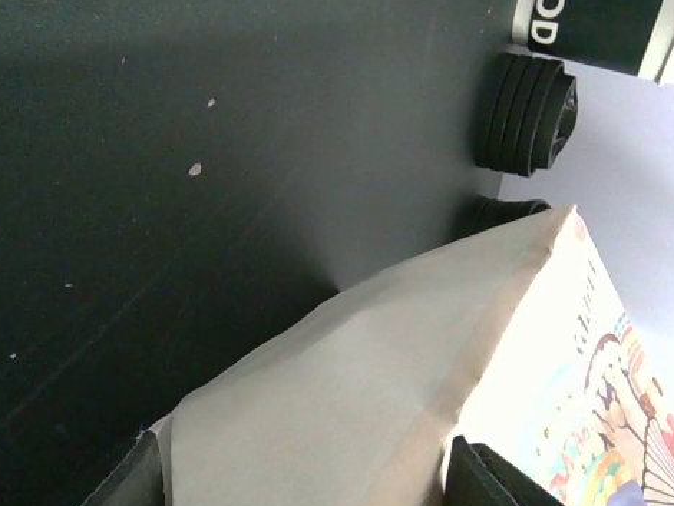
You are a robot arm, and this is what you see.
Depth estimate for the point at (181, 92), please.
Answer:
approximately 13.2 cm
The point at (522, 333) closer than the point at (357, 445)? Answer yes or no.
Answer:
no
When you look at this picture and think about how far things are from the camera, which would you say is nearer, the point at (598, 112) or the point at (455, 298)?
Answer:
the point at (455, 298)
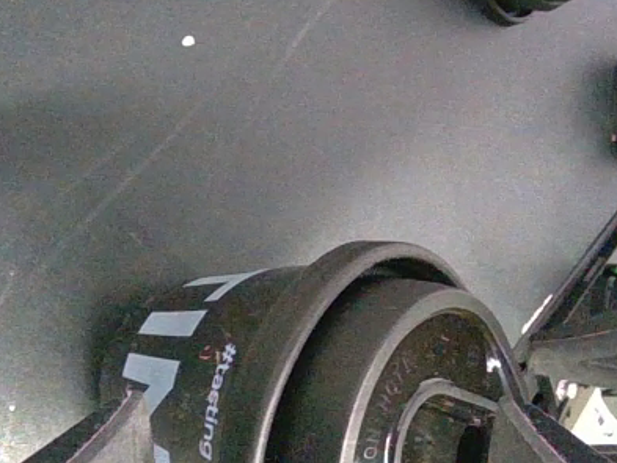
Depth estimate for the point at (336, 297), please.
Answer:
approximately 12.6 cm
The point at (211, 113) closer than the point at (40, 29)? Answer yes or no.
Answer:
no
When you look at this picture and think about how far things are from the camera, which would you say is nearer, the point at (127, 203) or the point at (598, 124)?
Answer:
the point at (127, 203)
